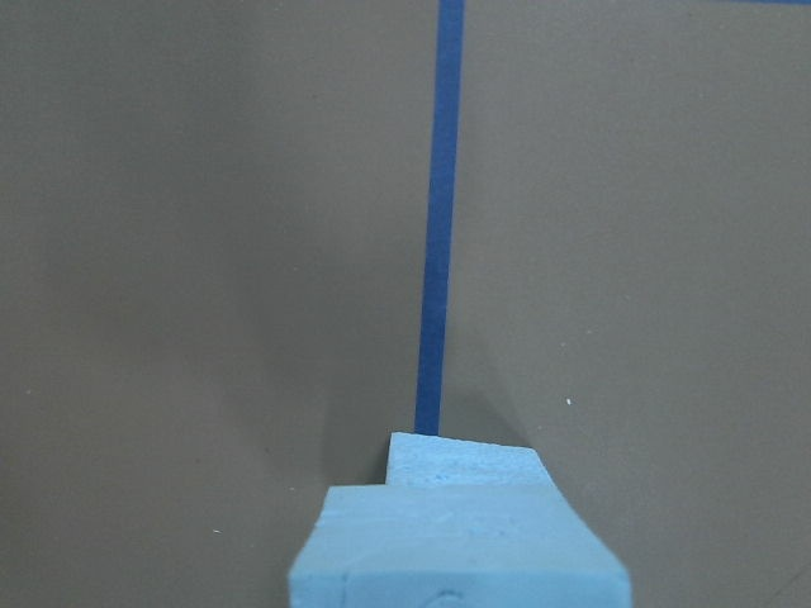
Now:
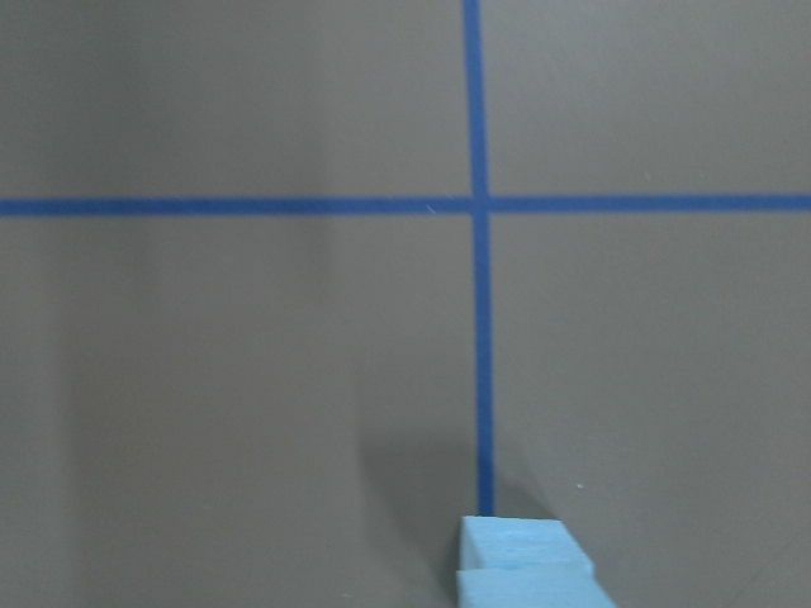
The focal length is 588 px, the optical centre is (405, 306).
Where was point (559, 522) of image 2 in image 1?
[532, 451]
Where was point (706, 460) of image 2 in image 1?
[759, 379]
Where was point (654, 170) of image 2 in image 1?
out of view
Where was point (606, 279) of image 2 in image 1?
[629, 96]
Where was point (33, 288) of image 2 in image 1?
out of view
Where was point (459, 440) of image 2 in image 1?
[394, 322]
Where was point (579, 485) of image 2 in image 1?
[567, 402]
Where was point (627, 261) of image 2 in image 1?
[663, 71]
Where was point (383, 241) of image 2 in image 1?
[298, 19]
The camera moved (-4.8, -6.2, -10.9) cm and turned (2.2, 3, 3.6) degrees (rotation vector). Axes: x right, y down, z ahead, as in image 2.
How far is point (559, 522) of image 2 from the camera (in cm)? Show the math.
In image 1: (532, 451)
Lens distortion: small
Corrected for the turn = (532, 451) rotated by (-2.2, -3, -3.6) degrees = (511, 466)
Parallax in y = 466 − 522 = -56 px
Pixels from centre = 466 − 306 = 160 px
Depth = (focal length × move down − pixels from centre × move ahead) / parallax = (588 × (-6.2) − 160 × (-10.9)) / (-56) = (-3645.6 − (-1744)) / (-56) = -1901.6 / (-56) = 34.0 cm
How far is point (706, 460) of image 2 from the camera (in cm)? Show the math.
In image 1: (759, 379)
Lens distortion: small
Corrected for the turn = (759, 379) rotated by (-2.2, -3, -3.6) degrees = (724, 379)
Parallax in y = 379 − 460 = -81 px
Pixels from centre = 379 − 306 = 73 px
Depth = (focal length × move down − pixels from centre × move ahead) / parallax = (588 × (-6.2) − 73 × (-10.9)) / (-81) = (-3645.6 − (-795.7)) / (-81) = -2849.9 / (-81) = 35.2 cm
